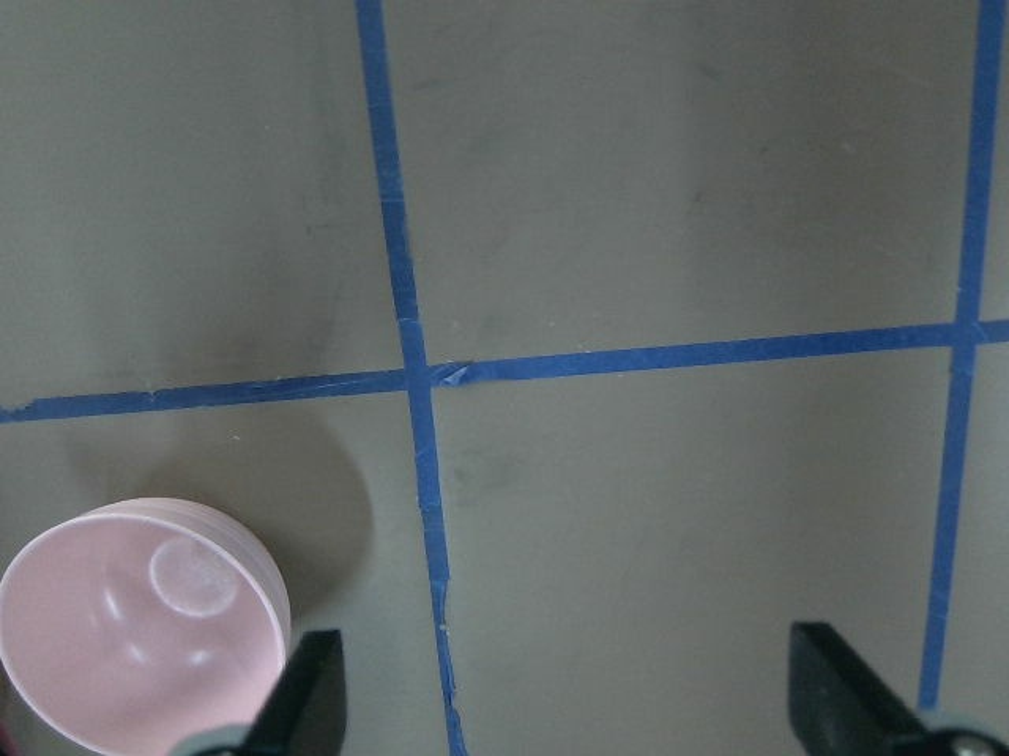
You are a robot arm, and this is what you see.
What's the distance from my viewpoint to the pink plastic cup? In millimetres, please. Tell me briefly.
Depth: 352 millimeters.
